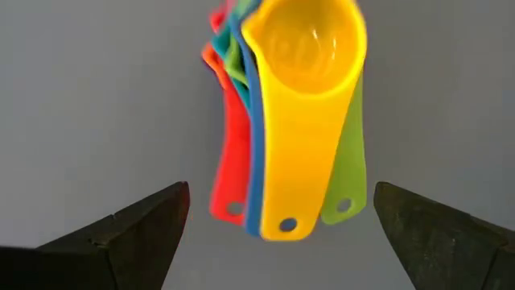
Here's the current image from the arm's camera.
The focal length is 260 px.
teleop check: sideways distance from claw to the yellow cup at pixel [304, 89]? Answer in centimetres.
1.0 cm to the right
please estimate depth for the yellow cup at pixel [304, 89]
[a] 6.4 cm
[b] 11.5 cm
[b] 11.5 cm
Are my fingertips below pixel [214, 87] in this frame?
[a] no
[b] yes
[b] yes
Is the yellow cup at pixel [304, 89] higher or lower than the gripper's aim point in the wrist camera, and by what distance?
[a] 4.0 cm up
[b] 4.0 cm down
[a] 4.0 cm up
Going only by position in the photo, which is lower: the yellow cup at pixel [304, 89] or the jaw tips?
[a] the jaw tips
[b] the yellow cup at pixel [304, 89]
[a] the jaw tips
